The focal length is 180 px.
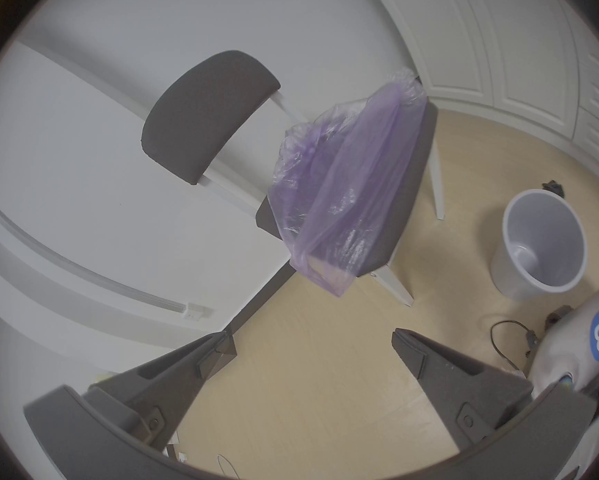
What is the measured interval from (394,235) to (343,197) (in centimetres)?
8.0

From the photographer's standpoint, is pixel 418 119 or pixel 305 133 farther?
pixel 305 133

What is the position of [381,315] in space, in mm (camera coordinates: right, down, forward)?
(278, 258, 547)

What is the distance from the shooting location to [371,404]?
418 millimetres

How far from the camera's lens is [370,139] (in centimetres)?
23.4

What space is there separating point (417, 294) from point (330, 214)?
495 mm

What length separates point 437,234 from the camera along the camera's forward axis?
529 millimetres

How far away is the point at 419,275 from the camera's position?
0.520 meters

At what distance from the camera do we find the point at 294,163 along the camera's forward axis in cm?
35.3

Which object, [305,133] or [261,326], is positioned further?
[261,326]

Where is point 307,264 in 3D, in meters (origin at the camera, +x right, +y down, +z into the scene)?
(0.009, 0.028, 0.202)

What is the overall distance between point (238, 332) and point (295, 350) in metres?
0.463

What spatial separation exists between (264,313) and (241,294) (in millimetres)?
169

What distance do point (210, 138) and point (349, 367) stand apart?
2.632ft

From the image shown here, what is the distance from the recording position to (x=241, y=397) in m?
0.750

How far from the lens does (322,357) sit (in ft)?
1.990

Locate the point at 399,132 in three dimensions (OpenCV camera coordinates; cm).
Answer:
(15.1, -16.6, 22.8)

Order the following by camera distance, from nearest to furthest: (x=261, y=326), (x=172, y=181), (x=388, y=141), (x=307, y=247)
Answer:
(x=307, y=247) → (x=388, y=141) → (x=172, y=181) → (x=261, y=326)

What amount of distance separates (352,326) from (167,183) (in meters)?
0.795

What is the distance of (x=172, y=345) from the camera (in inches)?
27.60

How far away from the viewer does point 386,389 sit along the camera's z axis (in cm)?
41.9

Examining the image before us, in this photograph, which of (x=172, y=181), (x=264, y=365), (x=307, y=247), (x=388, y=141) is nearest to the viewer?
(x=307, y=247)

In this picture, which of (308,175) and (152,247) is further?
(152,247)
